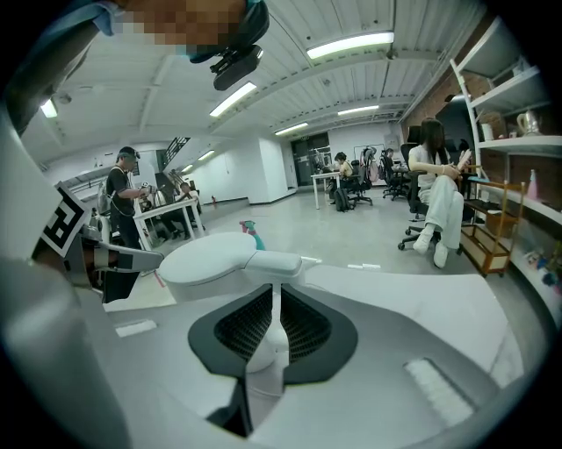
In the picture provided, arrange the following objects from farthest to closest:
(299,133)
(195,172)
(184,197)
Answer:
(195,172) → (299,133) → (184,197)

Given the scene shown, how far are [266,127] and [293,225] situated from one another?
414.9 centimetres

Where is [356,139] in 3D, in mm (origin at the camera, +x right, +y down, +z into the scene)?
(2898, -3011, 4057)

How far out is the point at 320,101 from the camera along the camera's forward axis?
2855 mm

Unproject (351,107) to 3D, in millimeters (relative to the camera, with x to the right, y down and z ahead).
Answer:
(2129, -3315, 2876)

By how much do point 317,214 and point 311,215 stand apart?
12.2 centimetres

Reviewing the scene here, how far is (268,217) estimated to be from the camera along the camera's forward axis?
2862 mm

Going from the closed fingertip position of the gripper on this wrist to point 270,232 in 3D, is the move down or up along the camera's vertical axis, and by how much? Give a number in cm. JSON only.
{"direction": "down", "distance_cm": 12.5}

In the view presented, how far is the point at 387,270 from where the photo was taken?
82.7 cm

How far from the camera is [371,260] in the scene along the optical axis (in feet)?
3.28

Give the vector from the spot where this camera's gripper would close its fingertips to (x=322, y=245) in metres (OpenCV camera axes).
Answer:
(0.490, 0.217, 1.294)

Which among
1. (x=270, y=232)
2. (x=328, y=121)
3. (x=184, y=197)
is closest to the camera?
(x=184, y=197)

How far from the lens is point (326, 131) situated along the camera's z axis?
4361 millimetres

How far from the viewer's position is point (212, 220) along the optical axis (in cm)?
372.3

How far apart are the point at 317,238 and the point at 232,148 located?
4698mm

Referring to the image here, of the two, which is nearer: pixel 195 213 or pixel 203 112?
pixel 195 213

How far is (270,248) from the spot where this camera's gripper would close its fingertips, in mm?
1485

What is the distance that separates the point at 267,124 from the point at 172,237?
4.56m

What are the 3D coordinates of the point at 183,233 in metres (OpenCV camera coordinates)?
(-2.176, 0.288, 2.700)

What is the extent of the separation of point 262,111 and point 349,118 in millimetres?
2903

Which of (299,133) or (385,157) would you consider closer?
(385,157)

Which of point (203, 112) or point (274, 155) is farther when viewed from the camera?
point (274, 155)

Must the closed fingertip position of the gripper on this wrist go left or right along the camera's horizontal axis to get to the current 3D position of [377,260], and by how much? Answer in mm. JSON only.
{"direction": "right", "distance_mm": 862}

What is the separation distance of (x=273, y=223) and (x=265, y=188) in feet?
7.73

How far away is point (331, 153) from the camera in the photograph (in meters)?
4.63

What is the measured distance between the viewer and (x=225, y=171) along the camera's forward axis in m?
5.00

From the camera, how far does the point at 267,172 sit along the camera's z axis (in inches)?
173.54
